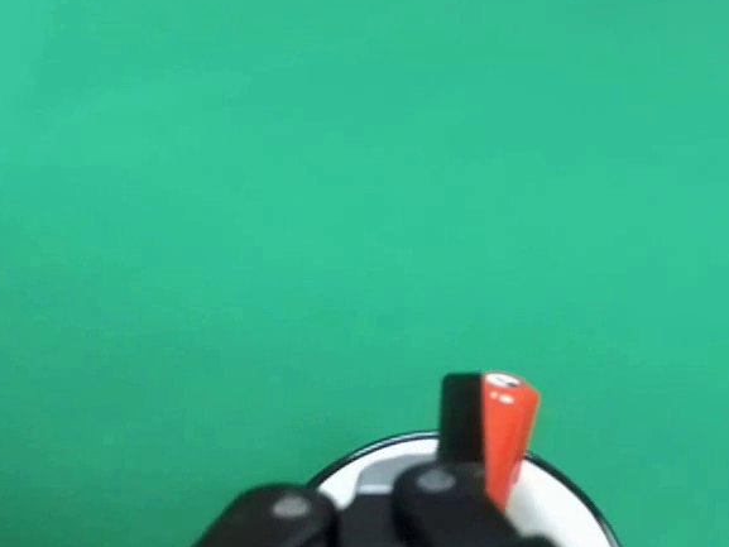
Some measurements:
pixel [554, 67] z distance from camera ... 453 millimetres
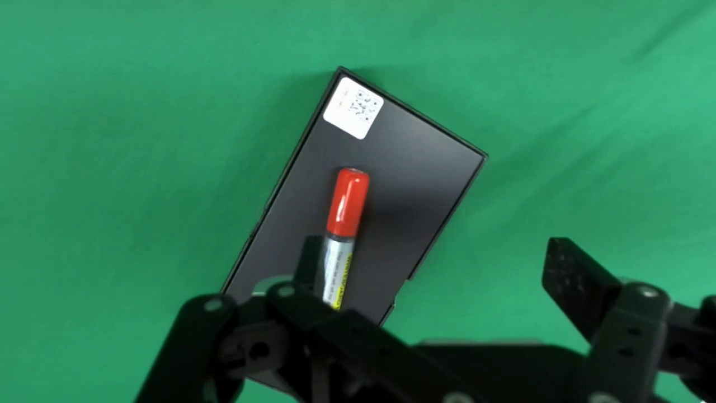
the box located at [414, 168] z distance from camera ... 241 millimetres
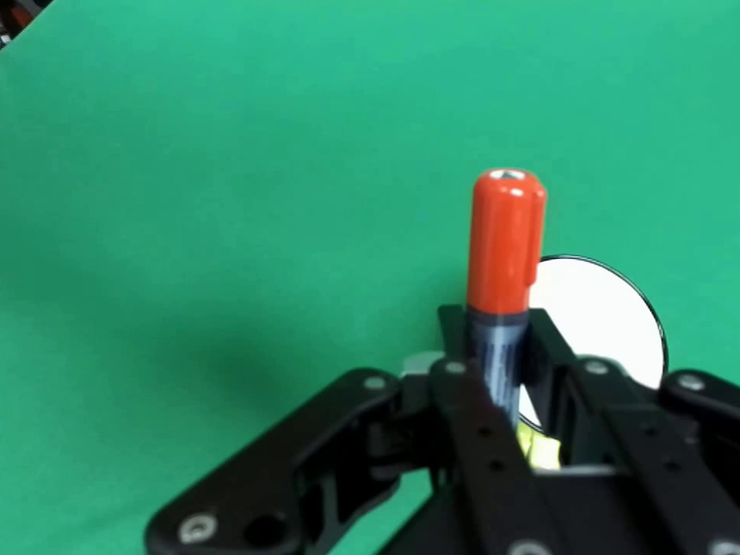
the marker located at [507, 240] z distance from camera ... 145 millimetres
